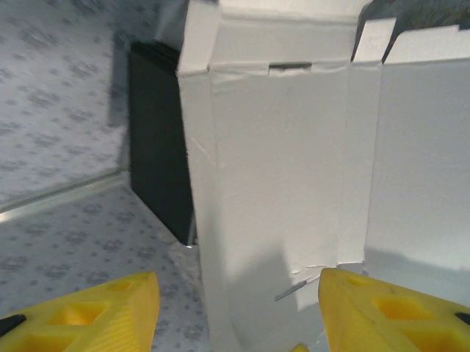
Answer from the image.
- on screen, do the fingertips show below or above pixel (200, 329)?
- In the picture, the fingertips are above pixel (200, 329).
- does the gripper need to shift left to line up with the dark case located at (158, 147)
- yes
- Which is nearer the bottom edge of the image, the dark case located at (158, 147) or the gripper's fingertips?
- The gripper's fingertips are closer to the bottom edge than the dark case located at (158, 147).
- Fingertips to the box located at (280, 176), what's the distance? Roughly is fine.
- Distance from the fingertips to the box located at (280, 176): 138 mm.
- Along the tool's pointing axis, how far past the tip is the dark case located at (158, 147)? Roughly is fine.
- Looking down the gripper's axis, the fingertips are behind the dark case located at (158, 147) by 369 mm.
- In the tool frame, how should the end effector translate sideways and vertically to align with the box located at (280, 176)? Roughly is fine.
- The alignment correction needed for the box located at (280, 176) in the tool frame is 34 mm right and 23 mm down.
